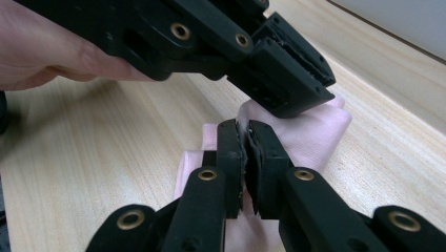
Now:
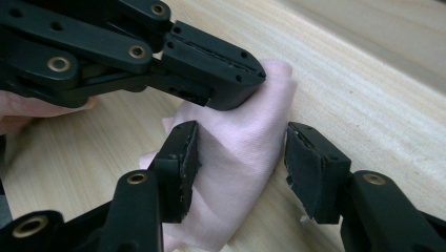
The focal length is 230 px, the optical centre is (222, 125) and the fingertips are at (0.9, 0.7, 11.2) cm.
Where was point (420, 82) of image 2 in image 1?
[435, 128]
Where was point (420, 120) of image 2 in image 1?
[437, 161]
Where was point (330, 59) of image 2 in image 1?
[356, 97]
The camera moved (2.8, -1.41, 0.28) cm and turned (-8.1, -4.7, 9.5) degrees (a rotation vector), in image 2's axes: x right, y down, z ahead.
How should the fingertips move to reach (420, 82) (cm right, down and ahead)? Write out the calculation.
Same point in image 1: (435, 128)
Lens distortion: small
With the camera's turn undone = (435, 128) rotated by (8.1, 4.7, -9.5) degrees = (472, 53)
Disparity in x = 472 - 420 = 52 px
Pixels from centre = 472 - 222 = 250 px
Depth = (focal length × move right - pixels from centre × move ahead) / disparity = (230 × 2.8 - 250 × 0.28) / 52 = (644 - 70) / 52 = 574 / 52 = 11.0 cm
Right of the camera = (x - centre x) × depth / focal length = (420 - 222) × 11.0 / 230 = 9.5 cm
Down from the camera = (y - centre y) × depth / focal length = (82 - 125) × 11.0 / 230 = -2.1 cm
From the fingertips = (right, down, depth) - fingertips = (9.5, -2.1, 11.0) - (0.9, 0.7, 11.2) = (8.6, -2.8, -0.2) cm
Between the fingers? no
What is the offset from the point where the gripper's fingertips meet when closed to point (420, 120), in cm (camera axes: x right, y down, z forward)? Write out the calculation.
Same point in image 1: (437, 161)
Lens distortion: small
With the camera's turn undone = (437, 161) rotated by (8.1, 4.7, -9.5) degrees = (476, 89)
Disparity in x = 476 - 420 = 56 px
Pixels from centre = 476 - 222 = 254 px
Depth = (focal length × move right - pixels from centre × move ahead) / disparity = (230 × 2.8 - 254 × 0.28) / 56 = (644 - 71.12) / 56 = 572.88 / 56 = 10.2 cm
Right of the camera = (x - centre x) × depth / focal length = (420 - 222) × 10.2 / 230 = 8.8 cm
Down from the camera = (y - centre y) × depth / focal length = (120 - 125) × 10.2 / 230 = -0.2 cm
From the fingertips = (right, down, depth) - fingertips = (8.8, -0.2, 10.2) - (0.9, 0.7, 11.2) = (7.9, -0.9, -1.0) cm
Between the fingers? no
